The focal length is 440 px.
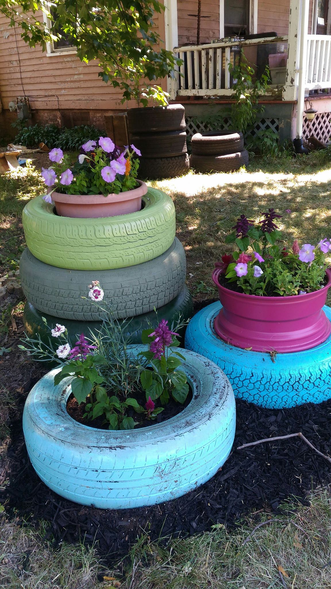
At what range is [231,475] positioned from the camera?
1.85m

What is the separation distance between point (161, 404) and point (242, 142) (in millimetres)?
6276

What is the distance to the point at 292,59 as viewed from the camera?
24.4 ft

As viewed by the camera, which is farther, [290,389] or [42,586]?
[290,389]

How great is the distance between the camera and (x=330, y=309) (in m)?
2.58

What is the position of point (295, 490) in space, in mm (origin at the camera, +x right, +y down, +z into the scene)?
(534, 802, 1803)

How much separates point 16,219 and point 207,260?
2799 mm

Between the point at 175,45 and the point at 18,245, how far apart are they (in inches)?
241

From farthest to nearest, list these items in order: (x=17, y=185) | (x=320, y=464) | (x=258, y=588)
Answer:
(x=17, y=185) → (x=320, y=464) → (x=258, y=588)

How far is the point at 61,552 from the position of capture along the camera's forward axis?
160cm

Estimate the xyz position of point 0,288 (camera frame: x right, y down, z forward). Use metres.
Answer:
(-1.38, -0.05, 3.67)

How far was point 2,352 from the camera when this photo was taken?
2.93m

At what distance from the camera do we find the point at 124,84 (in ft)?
16.5

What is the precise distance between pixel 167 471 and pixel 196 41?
984cm

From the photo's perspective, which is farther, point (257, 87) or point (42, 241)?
point (257, 87)

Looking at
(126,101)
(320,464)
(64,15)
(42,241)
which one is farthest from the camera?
(126,101)

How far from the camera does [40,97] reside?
13.1m

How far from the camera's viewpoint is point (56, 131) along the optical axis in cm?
1225

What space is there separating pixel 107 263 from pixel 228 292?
663 mm

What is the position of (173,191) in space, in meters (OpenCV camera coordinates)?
(0.12, -1.49, 6.36)

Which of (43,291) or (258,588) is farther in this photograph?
(43,291)

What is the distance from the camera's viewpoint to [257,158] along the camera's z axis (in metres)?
8.02

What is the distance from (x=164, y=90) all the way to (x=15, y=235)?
591cm
